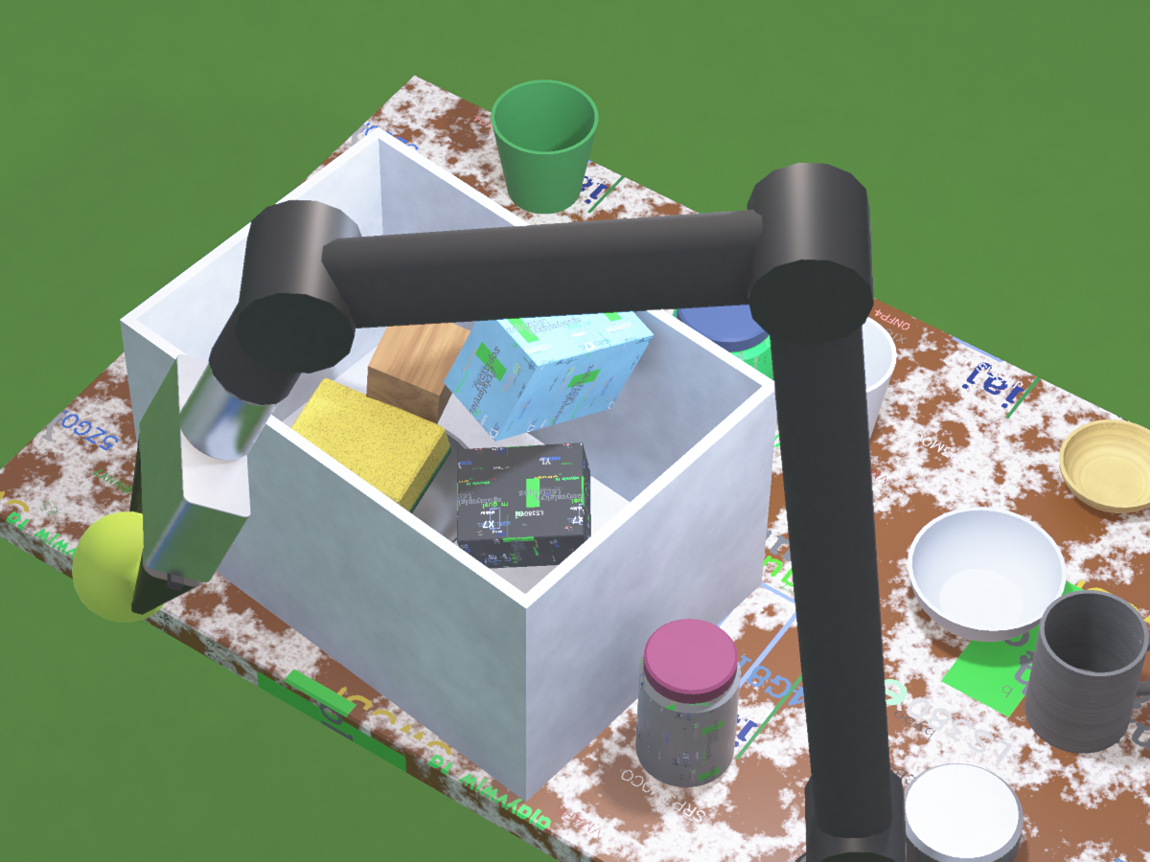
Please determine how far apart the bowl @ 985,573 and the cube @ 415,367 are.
Around 0.45 metres
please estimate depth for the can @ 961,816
Around 2.24 metres
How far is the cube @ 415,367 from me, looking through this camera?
Around 2.36 metres
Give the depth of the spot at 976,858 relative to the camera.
Around 2.21 metres
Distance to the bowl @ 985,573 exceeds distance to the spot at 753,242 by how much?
Around 0.70 metres
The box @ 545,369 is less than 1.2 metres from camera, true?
No
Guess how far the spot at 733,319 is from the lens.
Around 2.38 metres
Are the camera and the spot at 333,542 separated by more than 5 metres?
No
